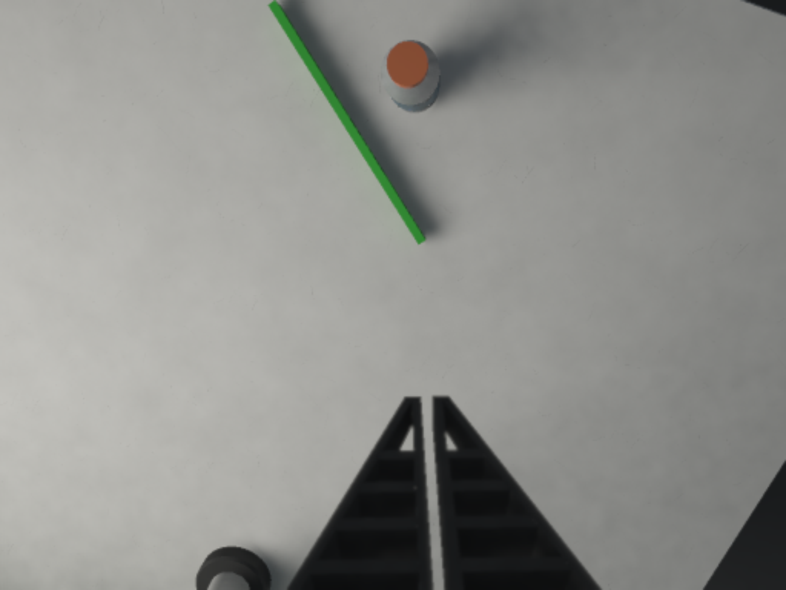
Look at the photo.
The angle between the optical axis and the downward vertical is 15 deg.
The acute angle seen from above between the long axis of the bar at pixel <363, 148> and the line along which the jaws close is 59 deg.
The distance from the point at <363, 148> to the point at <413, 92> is 10.3 centimeters.
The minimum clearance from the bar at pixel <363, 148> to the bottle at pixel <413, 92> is 4.3 centimeters.
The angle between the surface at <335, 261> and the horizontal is 0 deg.
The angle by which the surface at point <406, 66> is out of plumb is 90 deg.
